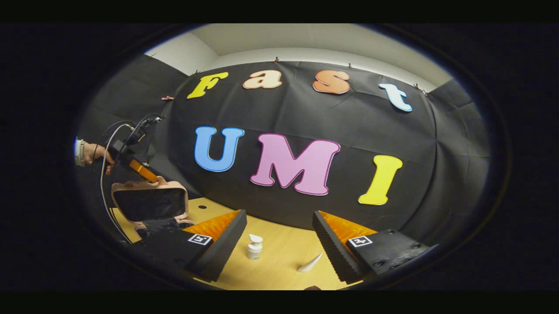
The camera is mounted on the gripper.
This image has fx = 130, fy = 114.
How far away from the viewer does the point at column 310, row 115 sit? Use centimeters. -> Close to 57.4 centimeters.
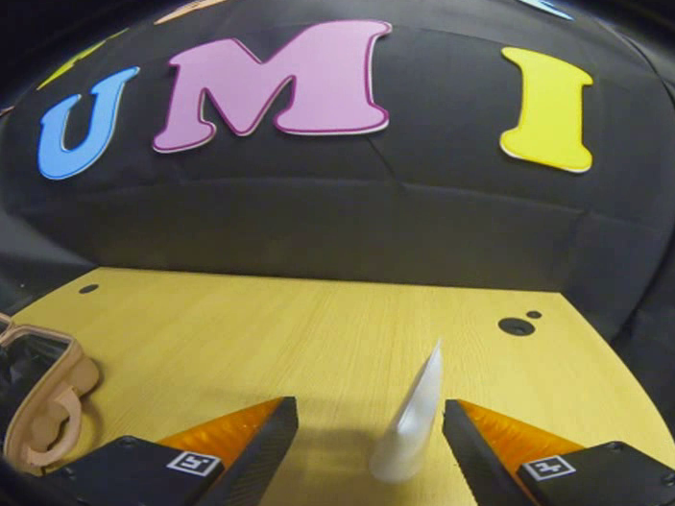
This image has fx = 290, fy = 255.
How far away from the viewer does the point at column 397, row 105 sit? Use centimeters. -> Close to 37.5 centimeters.
